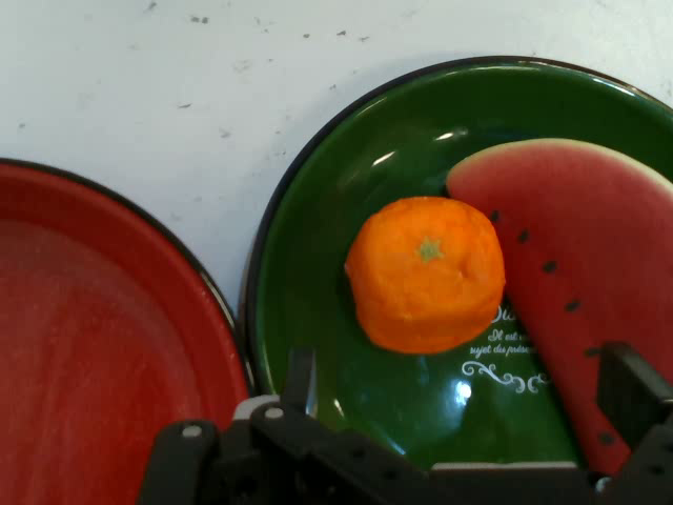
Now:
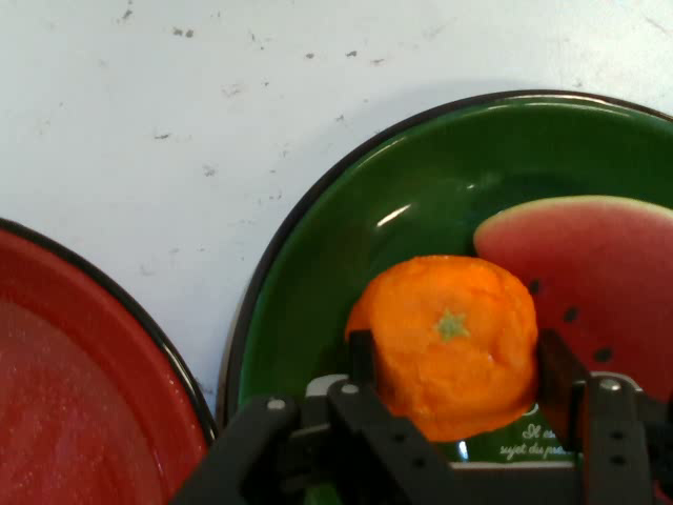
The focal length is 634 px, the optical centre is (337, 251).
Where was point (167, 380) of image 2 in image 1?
[199, 292]
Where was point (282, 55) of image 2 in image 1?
[282, 35]
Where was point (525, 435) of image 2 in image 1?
[490, 338]
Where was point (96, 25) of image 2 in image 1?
[124, 15]
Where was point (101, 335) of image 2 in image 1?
[144, 261]
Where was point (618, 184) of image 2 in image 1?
[565, 134]
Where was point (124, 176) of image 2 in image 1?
[154, 139]
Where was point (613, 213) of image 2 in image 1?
[554, 151]
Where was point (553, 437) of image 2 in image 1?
[514, 339]
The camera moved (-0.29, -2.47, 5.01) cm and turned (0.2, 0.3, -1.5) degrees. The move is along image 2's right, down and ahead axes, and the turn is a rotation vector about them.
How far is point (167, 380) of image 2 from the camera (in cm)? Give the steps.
Match in image 1: (199, 292)
Lens distortion: small
Corrected for the turn = (199, 292) rotated by (-0.2, -0.3, 1.5) degrees = (194, 291)
Disparity in y = 291 - 380 = -89 px
Pixels from centre = 291 - 251 = 40 px
Depth = (focal length · move down - pixels from centre · move ahead) / disparity = (634 · (-2.47) - 40 · 5.01) / (-89) = (-1565.98 - 200.4) / (-89) = -1766.38 / (-89) = 19.8 cm
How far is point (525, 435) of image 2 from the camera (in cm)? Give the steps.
Match in image 1: (490, 338)
Lens distortion: small
Corrected for the turn = (490, 338) rotated by (-0.2, -0.3, 1.5) degrees = (484, 344)
Disparity in y = 344 - 435 = -91 px
Pixels from centre = 344 - 251 = 93 px
Depth = (focal length · move down - pixels from centre · move ahead) / disparity = (634 · (-2.47) - 93 · 5.01) / (-91) = (-1565.98 - 465.93) / (-91) = -2031.91 / (-91) = 22.3 cm
